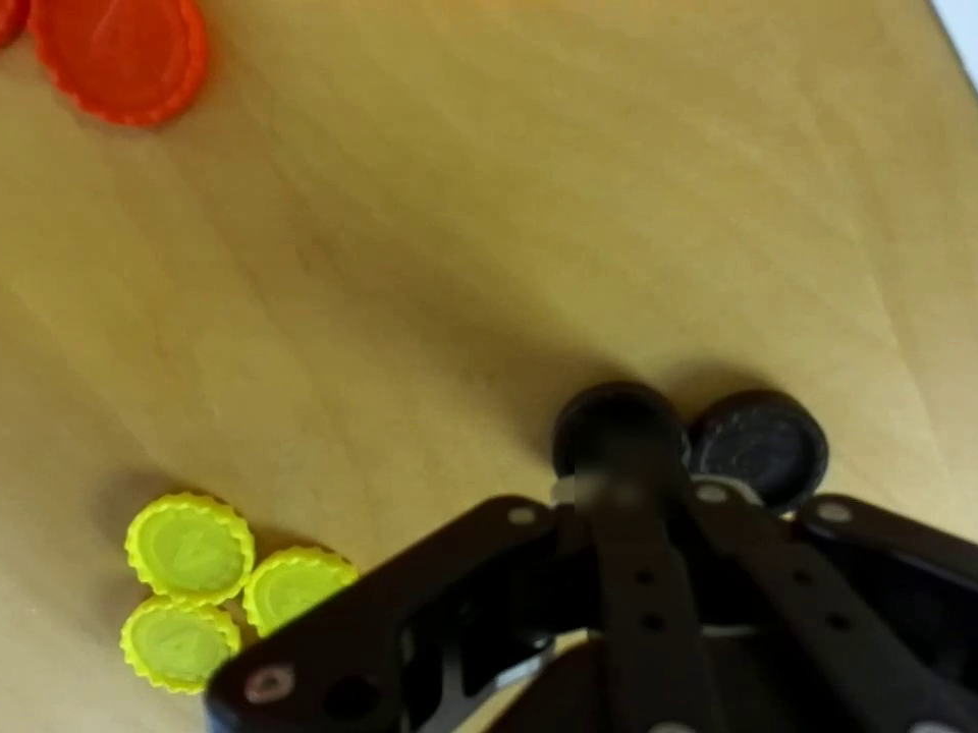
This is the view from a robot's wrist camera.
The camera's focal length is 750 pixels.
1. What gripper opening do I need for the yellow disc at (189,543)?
Around 1.2 inches.
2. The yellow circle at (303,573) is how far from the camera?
Around 7.4 inches.
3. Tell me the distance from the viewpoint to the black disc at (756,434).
Around 6.6 inches.
